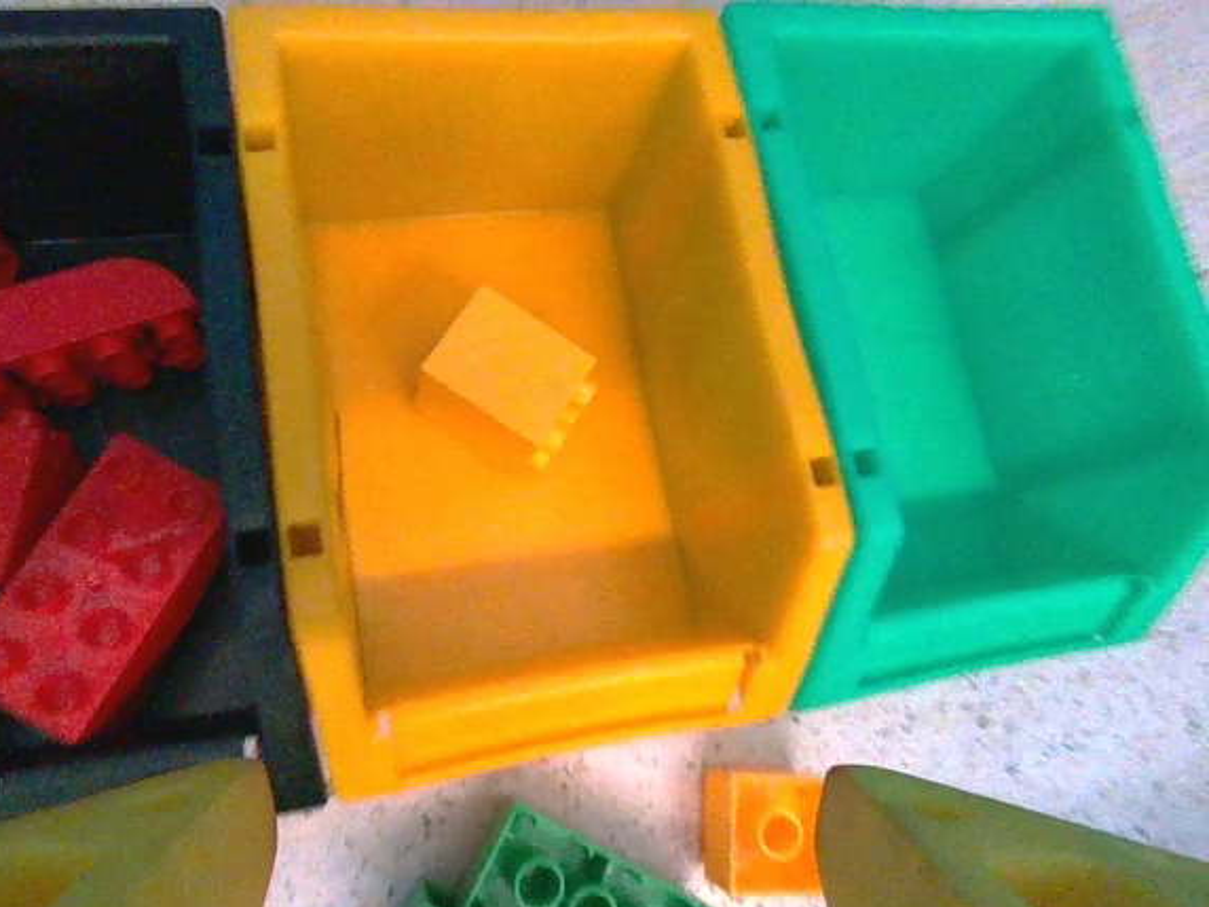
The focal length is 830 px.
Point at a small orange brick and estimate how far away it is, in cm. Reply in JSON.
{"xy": [766, 825], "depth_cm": 22.7}
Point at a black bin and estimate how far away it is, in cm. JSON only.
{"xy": [273, 637], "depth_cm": 15.7}
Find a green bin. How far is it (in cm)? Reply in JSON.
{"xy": [956, 318], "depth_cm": 29.0}
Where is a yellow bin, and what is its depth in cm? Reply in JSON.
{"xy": [533, 698], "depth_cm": 19.6}
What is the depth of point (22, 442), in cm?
19.6
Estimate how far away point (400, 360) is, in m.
0.251
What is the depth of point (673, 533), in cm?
25.5
